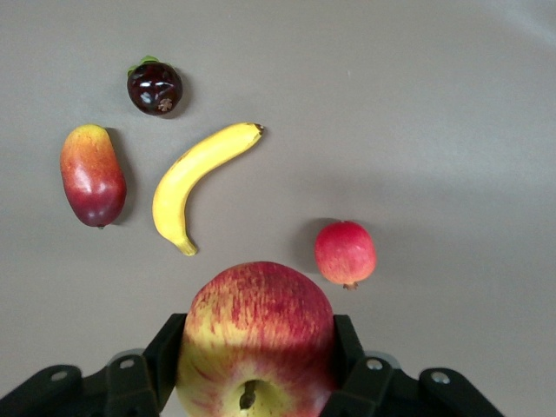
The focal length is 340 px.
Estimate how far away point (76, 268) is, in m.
0.455
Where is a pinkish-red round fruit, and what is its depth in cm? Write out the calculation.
Position in the image: (345, 252)
Edge pixels: (337, 222), (353, 285)
Size in the image = √((353 − 337)² + (285 − 222)²) = 65 px
Actual size ≈ 7.9 cm
Distance from the camera = focal length × actual size / size in the image = 340 × 7.9 / 65 = 41.3 cm
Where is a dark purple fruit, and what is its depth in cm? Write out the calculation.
Position in the image: (155, 87)
Edge pixels: (133, 101), (178, 74)
Size in the image = √((178 − 133)² + (101 − 74)²) = 52 px
Actual size ≈ 5.9 cm
Distance from the camera = focal length × actual size / size in the image = 340 × 5.9 / 52 = 38.6 cm
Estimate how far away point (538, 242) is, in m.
0.471
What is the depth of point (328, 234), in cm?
40.7
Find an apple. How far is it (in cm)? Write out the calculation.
Position in the image: (256, 334)
Edge pixels: (182, 339), (334, 339)
Size in the image = 334 − 182 = 152 px
Actual size ≈ 6.1 cm
Distance from the camera = focal length × actual size / size in the image = 340 × 6.1 / 152 = 13.6 cm
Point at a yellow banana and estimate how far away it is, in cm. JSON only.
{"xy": [195, 178], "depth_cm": 40.7}
